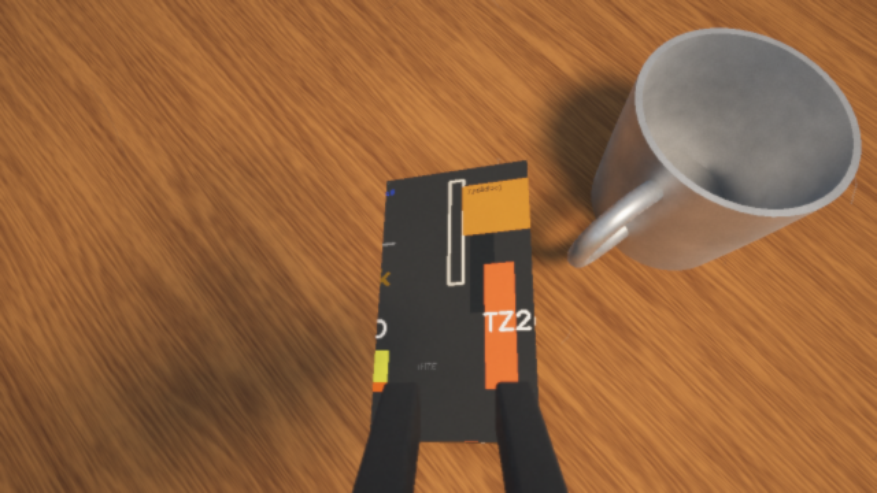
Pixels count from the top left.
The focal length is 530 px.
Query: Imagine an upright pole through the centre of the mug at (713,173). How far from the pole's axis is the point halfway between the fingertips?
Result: 0.184 m.
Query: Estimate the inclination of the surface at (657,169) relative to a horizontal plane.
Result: 88°.
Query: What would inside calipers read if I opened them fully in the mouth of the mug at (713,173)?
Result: 0.092 m.
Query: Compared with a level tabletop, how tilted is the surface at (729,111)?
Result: 84°.
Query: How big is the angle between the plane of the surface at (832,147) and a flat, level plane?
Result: 86°.
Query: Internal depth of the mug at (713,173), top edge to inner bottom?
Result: 0.083 m.
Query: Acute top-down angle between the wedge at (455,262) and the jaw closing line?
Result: 89°.
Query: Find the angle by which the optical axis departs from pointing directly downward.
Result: 23°.
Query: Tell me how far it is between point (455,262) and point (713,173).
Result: 0.168 m.
